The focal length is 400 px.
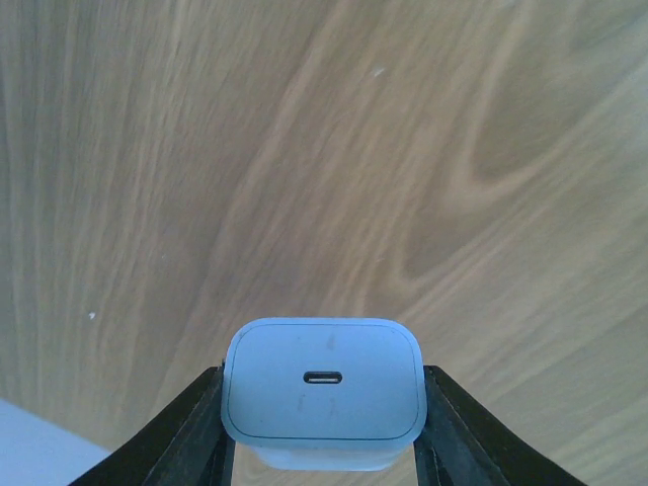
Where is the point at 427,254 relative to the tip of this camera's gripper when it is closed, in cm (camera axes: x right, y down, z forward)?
(3.2, -3.2, 2.7)

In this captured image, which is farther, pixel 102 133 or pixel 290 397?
pixel 102 133

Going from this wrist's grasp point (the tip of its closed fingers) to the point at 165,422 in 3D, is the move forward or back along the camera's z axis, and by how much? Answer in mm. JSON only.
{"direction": "back", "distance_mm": 30}

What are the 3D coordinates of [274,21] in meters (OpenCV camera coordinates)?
(-0.012, -0.056, 0.099)

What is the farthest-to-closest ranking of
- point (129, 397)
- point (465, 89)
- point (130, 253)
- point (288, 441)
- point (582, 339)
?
point (129, 397)
point (130, 253)
point (582, 339)
point (465, 89)
point (288, 441)

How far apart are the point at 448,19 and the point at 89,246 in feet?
0.470

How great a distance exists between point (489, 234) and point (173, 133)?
0.323 ft

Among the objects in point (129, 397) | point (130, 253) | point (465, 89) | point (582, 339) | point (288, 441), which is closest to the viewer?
point (288, 441)

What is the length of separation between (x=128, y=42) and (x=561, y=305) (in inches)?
5.82

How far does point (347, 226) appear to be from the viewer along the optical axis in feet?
0.404

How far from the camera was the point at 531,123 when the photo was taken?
9.7 centimetres

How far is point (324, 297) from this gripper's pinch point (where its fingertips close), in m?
0.047

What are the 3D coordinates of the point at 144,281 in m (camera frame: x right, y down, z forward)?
(-0.070, 0.014, 0.155)

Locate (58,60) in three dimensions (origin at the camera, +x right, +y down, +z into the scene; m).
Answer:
(-0.078, -0.055, 0.116)

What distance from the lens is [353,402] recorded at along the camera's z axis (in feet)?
0.263

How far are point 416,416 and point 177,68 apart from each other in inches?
4.21

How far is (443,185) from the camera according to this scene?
11.0 centimetres

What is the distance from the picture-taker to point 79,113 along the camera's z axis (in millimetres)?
124

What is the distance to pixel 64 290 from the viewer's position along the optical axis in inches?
6.61

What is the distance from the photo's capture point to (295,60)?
10.2cm

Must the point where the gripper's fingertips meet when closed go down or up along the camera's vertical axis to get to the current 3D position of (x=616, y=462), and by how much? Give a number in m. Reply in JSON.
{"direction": "down", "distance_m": 0.047}

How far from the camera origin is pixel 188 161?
12.4 cm

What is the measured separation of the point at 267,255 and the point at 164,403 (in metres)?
0.112

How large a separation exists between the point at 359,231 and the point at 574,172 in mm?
59

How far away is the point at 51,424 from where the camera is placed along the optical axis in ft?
0.759

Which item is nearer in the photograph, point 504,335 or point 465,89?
point 465,89

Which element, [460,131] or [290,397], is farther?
[460,131]
